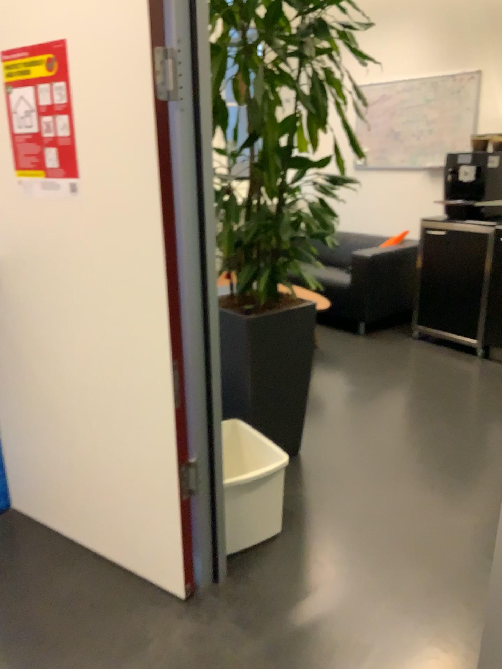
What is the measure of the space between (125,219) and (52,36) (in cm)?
52

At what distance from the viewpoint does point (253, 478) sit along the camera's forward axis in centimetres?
198

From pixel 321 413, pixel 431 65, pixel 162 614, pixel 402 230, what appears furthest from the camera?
pixel 402 230

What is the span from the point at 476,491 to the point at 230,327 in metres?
1.25

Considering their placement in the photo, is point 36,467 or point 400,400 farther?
point 400,400

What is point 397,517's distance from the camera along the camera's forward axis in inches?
86.8

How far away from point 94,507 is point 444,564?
4.01 ft

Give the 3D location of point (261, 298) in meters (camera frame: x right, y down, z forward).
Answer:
(0.05, -0.12, 2.37)

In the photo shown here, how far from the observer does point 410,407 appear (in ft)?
10.4

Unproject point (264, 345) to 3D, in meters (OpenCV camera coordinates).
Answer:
(0.06, 0.07, 2.34)

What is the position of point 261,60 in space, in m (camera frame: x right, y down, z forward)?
(0.04, -1.02, 2.14)

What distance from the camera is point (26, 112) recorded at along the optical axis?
1612 mm

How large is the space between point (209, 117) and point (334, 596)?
1.70 m

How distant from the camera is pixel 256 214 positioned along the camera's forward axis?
7.48 ft

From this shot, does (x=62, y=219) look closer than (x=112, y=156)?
No

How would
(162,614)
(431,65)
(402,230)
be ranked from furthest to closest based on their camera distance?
1. (402,230)
2. (431,65)
3. (162,614)

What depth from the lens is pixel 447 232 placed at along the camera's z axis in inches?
152

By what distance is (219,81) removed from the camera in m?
2.13

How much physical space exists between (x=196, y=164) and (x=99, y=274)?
416 millimetres

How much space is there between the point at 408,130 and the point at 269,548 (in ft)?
12.1

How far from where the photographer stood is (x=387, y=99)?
15.0 feet

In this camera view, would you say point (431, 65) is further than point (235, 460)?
Yes

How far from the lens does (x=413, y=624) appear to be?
1.70 meters
